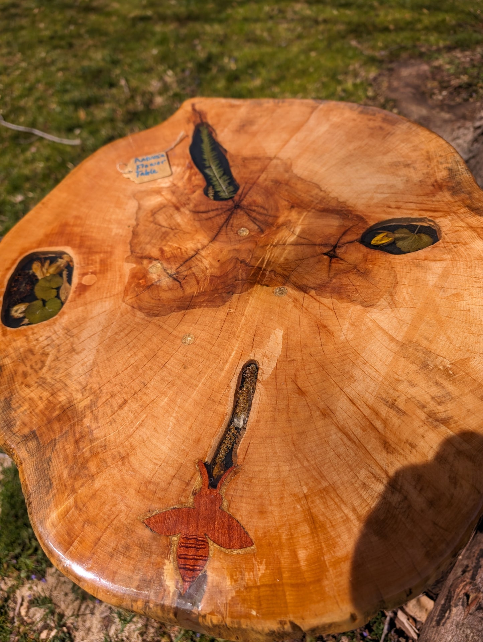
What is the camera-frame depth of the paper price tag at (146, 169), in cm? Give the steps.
Opposite edges: (122, 174), (169, 163)
Physical span across the view ≈ 7.9 cm
Apparent span = sqrt((169 - 122)^2 + (174 - 163)^2) = 48 px
Focal length ≈ 440 px
Depth = focal length * physical span / apparent span = 440 * 7.9 / 48 = 72.4 cm
